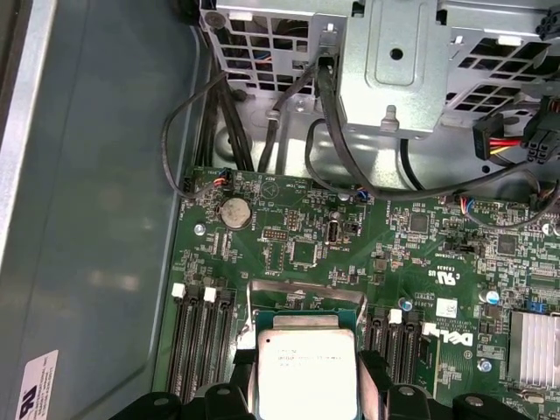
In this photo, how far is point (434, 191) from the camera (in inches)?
8.96

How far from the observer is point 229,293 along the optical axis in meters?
0.222

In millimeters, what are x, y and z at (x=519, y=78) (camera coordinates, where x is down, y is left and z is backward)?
(-78, -137, -196)

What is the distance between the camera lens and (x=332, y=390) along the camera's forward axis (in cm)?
14.2

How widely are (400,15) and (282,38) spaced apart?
0.201 ft

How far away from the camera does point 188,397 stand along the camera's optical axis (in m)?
0.223

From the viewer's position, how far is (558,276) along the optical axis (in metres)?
0.223

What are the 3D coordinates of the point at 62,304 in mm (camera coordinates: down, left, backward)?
(34, 83, -131)

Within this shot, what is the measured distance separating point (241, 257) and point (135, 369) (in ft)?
0.301

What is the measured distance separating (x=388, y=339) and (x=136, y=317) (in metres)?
0.155

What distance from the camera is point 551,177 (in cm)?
23.6

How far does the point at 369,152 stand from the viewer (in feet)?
0.824

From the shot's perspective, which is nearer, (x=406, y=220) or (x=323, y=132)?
(x=406, y=220)

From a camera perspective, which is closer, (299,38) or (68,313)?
(68,313)

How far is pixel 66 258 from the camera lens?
0.130 m

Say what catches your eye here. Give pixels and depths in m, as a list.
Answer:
- cpu (305, 368): 0.145 m
- metal drive cage (394, 61): 0.157 m
- grey case panel (97, 175): 0.143 m
- motherboard (289, 237): 0.234 m

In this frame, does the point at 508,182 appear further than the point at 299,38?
Yes

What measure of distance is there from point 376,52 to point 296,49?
0.055m
